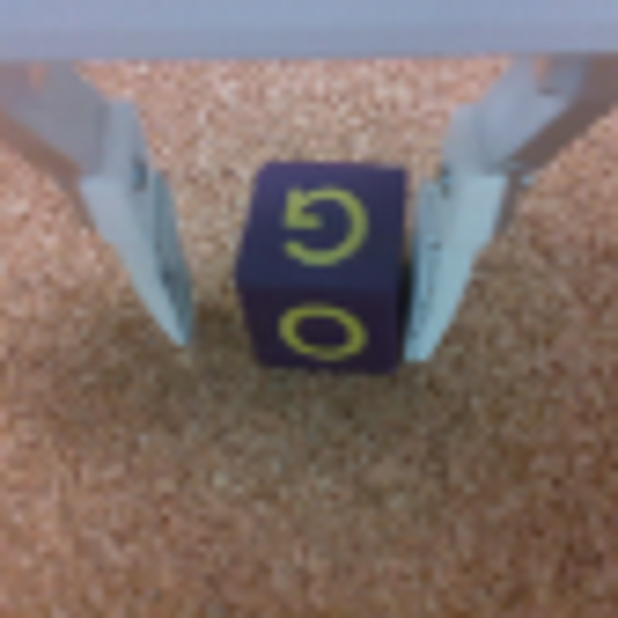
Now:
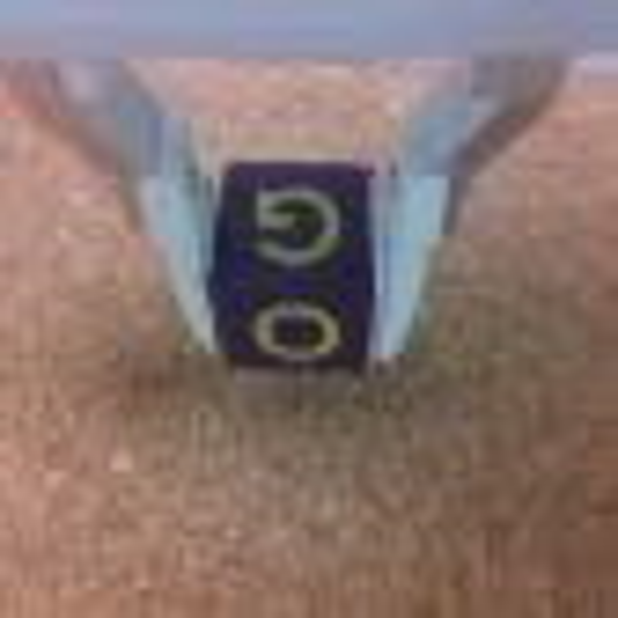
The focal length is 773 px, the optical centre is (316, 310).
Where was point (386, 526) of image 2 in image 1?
[446, 506]
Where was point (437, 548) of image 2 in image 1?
[500, 549]
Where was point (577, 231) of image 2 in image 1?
out of view
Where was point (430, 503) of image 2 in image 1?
[506, 497]
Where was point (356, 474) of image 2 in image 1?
[429, 440]
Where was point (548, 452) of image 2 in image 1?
out of view
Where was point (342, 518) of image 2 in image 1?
[398, 483]
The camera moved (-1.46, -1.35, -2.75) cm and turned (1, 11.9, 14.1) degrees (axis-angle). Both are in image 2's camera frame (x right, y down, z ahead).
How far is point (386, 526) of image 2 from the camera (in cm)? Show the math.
Same point in image 1: (446, 506)
Lens distortion: small
With the camera's turn undone = (446, 506) rotated by (-1, -11.9, -14.1) degrees = (331, 499)
Parallax in x = 331 - 386 = -55 px
Pixels from centre = 331 - 316 = 15 px
Depth = (focal length * move right - pixels from centre * move ahead) / parallax = (773 * (-1.46) - 15 * (-2.75)) / (-55) = (-1128.58 - (-41.25)) / (-55) = -1087.33 / (-55) = 19.8 cm
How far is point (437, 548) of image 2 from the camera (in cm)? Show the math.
Same point in image 1: (500, 549)
Lens distortion: small
With the camera's turn undone = (500, 549) rotated by (-1, -11.9, -14.1) degrees = (390, 524)
Parallax in x = 390 - 437 = -47 px
Pixels from centre = 390 - 316 = 74 px
Depth = (focal length * move right - pixels from centre * move ahead) / parallax = (773 * (-1.46) - 74 * (-2.75)) / (-47) = (-1128.58 - (-203.5)) / (-47) = -925.08 / (-47) = 19.7 cm
